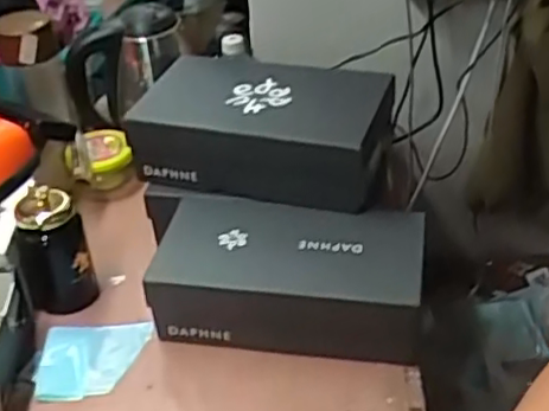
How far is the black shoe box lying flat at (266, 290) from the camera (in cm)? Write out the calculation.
Edge pixels: (147, 268), (420, 290)
Physical size ≈ 31.9 cm
Size in pixels = √((420 − 147)² + (290 − 268)²) = 274 px
Focal length ≈ 760 px
Distance from the camera = focal length × physical size ÷ size in pixels = 760 × 31.9 ÷ 274 = 88.5 cm
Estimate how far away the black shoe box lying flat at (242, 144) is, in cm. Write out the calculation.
Edge pixels: (126, 113), (386, 145)
Physical size ≈ 33.5 cm
Size in pixels = √((386 − 126)² + (145 − 113)²) = 262 px
Distance from the camera = focal length × physical size ÷ size in pixels = 760 × 33.5 ÷ 262 = 97.2 cm
